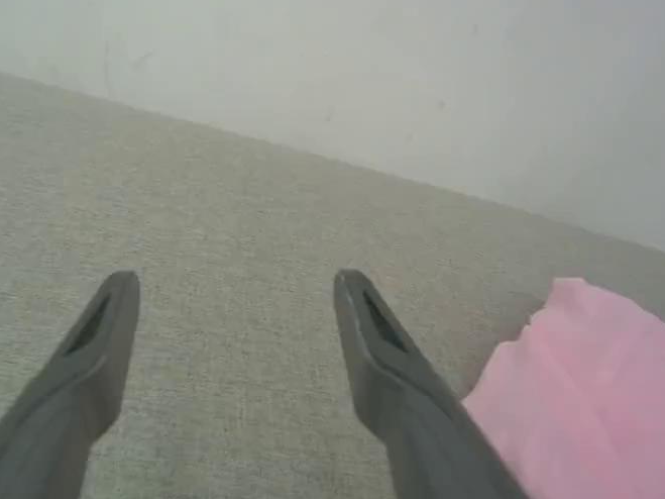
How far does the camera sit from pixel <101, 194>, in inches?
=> 10.5
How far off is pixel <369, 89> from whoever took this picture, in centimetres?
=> 58.2
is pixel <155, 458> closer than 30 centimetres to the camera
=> Yes.
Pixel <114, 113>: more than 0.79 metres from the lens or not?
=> No.
